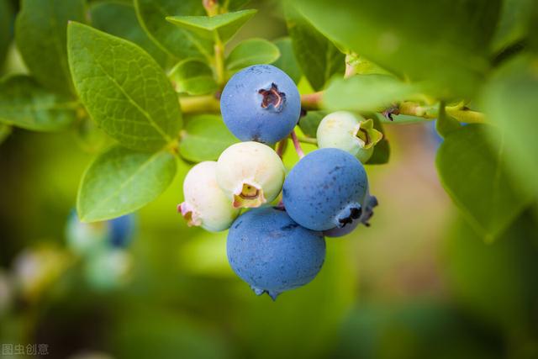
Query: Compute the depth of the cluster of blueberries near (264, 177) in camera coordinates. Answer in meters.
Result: Depth: 0.139 meters.
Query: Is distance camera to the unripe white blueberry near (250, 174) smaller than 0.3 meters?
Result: Yes
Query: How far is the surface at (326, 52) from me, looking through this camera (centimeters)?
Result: I'd estimate 17.1 centimeters.
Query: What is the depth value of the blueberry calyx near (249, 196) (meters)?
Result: Around 0.141 meters.
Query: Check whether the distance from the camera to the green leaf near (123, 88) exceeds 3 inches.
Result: Yes
